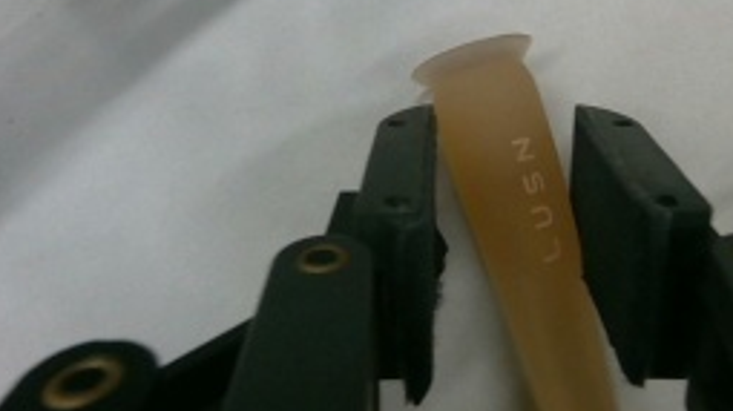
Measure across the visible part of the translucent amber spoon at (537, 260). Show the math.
Actual span ≈ 1.3 cm
Opposite edges: (490, 276), (578, 247)
Span in pixels = √((578 - 490)² + (276 - 247)²) = 93 px
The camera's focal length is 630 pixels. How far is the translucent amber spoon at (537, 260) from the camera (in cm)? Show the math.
Depth = focal length · actual span / span in pixels = 630 · 1.3 / 93 = 8.8 cm
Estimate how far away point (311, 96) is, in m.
0.11
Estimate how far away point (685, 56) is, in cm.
11.6
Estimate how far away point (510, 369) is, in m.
0.11
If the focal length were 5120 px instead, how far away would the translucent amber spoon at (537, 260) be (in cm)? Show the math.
Depth = focal length · actual span / span in pixels = 5120 · 1.3 / 93 = 71.6 cm
